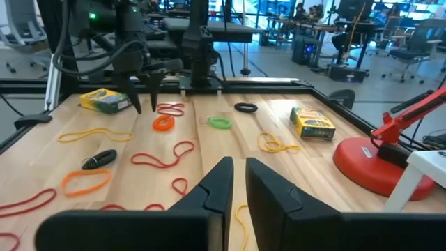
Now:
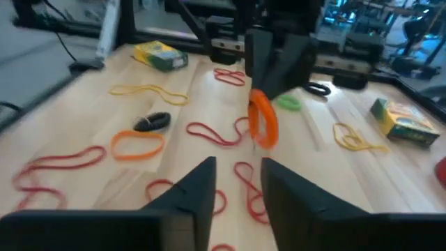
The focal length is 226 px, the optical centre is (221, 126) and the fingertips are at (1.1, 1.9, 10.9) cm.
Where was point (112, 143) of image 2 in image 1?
[63, 184]
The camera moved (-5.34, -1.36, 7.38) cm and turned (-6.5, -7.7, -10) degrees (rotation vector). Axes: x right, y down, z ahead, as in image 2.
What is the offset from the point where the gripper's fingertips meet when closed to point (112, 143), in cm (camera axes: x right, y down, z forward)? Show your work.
Match in image 1: (63, 184)
Lens distortion: small
Without the rotation = (63, 184) rotated by (6.5, 7.7, 10) degrees = (102, 131)
Shift in y = 131 - 143 = -12 px
Pixels from centre = 131 - 126 = 5 px
Depth = (focal length · move down - pixels from centre · move ahead) / shift = (226 · (-1.36) - 5 · 7.38) / (-12) = (-307.36 - 36.9) / (-12) = -344.26 / (-12) = 28.7 cm
Right of the camera = (x - centre x) · depth / focal length = (112 - 221) · 28.7 / 226 = -13.8 cm
Down from the camera = (y - centre y) · depth / focal length = (143 - 126) · 28.7 / 226 = 2.2 cm
From the fingertips = (right, down, depth) - fingertips = (-13.8, 2.2, 28.7) - (1.1, 1.9, 10.9) = (-14.9, 0.3, 17.8) cm
Between the fingers? no
